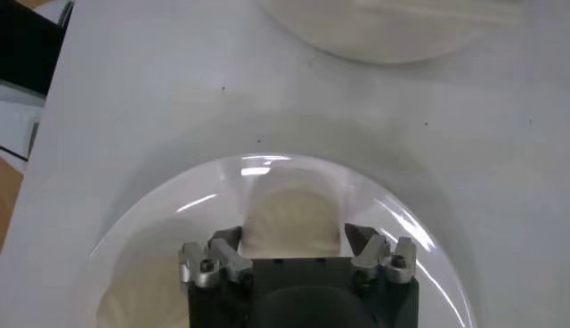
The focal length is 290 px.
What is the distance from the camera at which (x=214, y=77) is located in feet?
0.90

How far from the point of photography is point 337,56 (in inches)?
11.04

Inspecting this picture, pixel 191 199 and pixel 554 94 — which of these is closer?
pixel 191 199

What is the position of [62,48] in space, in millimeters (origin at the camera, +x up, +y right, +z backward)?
(115, -214, -277)

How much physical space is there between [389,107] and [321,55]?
81mm

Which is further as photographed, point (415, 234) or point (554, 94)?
point (554, 94)

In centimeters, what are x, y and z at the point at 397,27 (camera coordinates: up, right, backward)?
(13.7, 10.7, -28.0)

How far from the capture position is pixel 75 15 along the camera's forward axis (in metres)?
0.28

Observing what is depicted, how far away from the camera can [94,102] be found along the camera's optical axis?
27.0 centimetres

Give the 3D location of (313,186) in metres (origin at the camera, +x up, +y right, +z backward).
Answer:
(-0.014, 0.022, -0.241)

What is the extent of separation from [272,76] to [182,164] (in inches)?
4.60

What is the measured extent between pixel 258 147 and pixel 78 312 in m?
0.19

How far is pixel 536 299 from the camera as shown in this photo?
248 millimetres

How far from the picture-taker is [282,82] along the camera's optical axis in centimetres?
27.6

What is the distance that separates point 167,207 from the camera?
0.766ft

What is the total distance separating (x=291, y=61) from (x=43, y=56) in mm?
656

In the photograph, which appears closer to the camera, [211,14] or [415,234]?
[415,234]

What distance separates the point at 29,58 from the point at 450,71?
2.579 ft

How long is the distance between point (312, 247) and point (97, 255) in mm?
165

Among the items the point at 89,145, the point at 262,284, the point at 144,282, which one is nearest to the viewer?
the point at 262,284

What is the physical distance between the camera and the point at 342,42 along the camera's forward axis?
27.9 cm

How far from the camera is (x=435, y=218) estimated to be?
0.26 m

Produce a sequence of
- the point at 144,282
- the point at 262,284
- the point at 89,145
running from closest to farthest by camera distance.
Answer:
the point at 262,284, the point at 144,282, the point at 89,145
